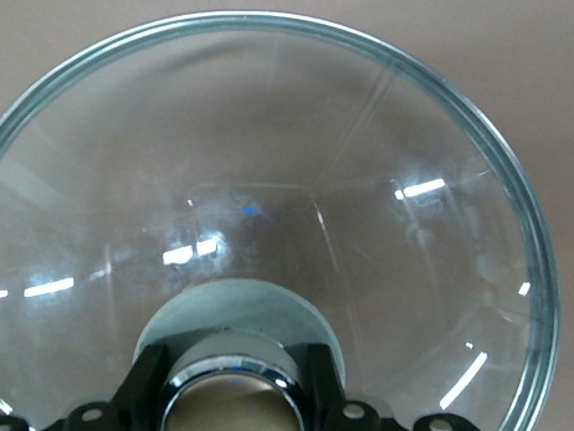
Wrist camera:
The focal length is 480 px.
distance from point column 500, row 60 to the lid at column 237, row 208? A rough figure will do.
Estimated: 15 cm.
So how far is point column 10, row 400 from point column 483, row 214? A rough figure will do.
Estimated: 24 cm.
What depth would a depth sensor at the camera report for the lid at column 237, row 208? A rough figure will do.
I'd estimate 24 cm.
